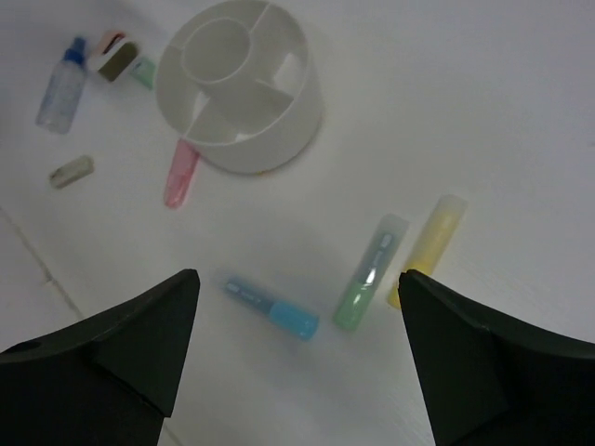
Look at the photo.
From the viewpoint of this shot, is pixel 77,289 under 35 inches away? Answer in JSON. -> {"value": true}
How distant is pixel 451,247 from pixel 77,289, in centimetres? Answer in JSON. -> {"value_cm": 40.5}
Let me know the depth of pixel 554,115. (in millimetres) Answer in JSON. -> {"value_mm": 345}
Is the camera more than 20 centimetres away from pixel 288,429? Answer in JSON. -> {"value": true}
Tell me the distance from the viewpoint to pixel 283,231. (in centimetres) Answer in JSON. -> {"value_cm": 37.6}
